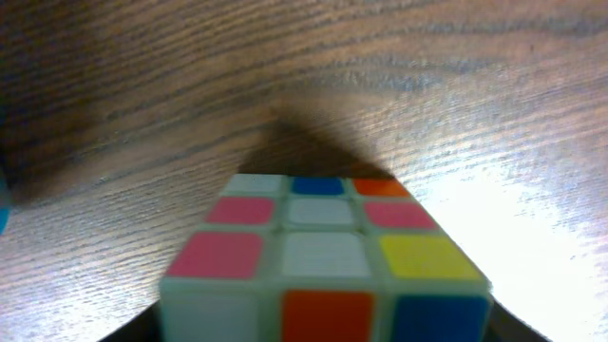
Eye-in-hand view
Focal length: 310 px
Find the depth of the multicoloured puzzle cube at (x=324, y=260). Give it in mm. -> 59 mm
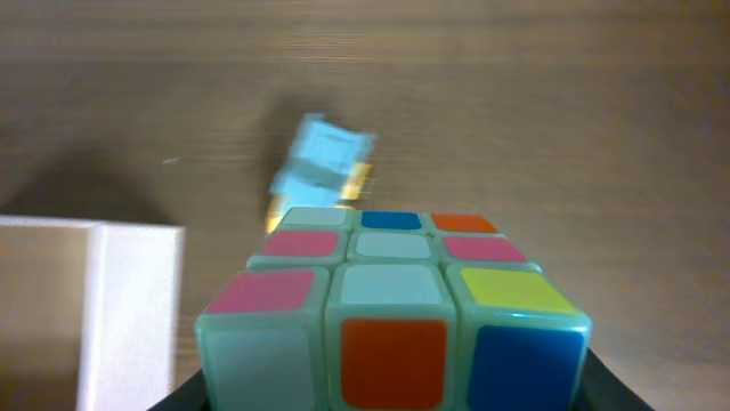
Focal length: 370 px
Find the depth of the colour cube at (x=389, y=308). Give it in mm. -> 59 mm
